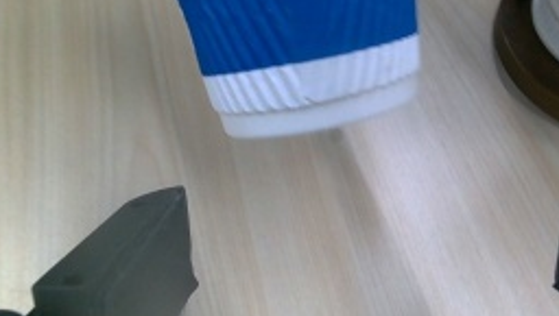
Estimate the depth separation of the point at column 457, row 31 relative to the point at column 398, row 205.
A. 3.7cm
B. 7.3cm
A. 3.7cm
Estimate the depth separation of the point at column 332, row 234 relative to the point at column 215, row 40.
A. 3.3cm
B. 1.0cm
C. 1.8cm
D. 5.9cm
D. 5.9cm
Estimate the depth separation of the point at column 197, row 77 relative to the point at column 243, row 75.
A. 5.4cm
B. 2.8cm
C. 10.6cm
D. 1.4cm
C. 10.6cm
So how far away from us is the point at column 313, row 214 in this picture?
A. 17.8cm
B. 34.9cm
A. 17.8cm
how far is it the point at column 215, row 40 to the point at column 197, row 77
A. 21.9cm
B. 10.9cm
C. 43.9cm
B. 10.9cm
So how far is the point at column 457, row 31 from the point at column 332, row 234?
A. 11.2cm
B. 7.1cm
A. 11.2cm
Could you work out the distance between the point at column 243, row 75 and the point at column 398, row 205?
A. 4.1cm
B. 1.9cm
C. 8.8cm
C. 8.8cm
